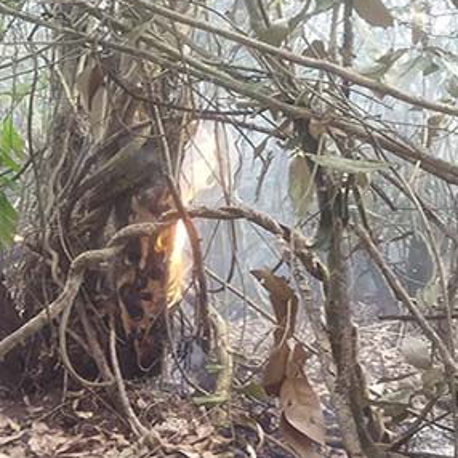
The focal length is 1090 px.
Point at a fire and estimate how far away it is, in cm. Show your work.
Position in the image: (191, 188)
Edges: (170, 305), (205, 127)
Size in pixels = √((205 − 170)² + (305 − 127)²) = 181 px
Actual size ≈ 44.0 cm
Depth = focal length × actual size / size in pixels = 1090 × 44.0 / 181 = 265.0 cm
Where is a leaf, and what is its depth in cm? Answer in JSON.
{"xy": [303, 417], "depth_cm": 189.0}
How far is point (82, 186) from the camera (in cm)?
241.7
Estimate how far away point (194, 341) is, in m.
2.571
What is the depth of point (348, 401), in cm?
186.8
